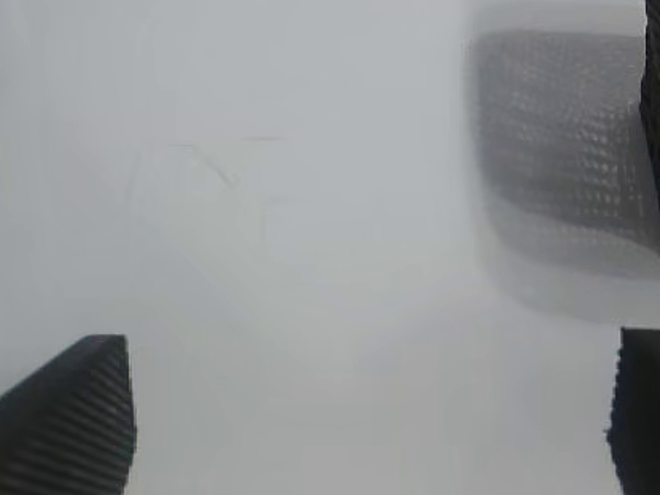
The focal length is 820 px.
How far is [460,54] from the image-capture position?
0.50 meters

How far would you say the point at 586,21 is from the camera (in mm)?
524

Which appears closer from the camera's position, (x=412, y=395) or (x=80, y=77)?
(x=412, y=395)

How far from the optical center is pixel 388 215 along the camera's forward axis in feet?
1.41

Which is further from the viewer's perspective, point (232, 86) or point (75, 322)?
point (232, 86)

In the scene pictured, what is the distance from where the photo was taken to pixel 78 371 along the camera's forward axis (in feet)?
0.35

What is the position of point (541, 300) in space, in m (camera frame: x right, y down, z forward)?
(0.104, 0.026, 0.401)

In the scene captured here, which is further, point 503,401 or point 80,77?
point 80,77

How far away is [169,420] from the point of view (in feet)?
1.19

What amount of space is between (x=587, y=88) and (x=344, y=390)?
249 millimetres

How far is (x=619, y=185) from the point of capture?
44.4 cm

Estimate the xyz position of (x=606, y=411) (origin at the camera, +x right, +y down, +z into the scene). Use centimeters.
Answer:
(12.4, 7.4, 36.9)

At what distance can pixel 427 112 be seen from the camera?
474 millimetres

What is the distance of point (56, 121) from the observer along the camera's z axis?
1.509ft

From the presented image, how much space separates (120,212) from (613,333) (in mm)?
252

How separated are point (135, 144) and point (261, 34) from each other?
113mm

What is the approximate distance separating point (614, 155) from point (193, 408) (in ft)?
0.88

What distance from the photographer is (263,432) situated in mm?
361

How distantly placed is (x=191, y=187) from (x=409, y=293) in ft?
0.42

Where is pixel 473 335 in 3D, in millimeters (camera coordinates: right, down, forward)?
(68, 41, 389)
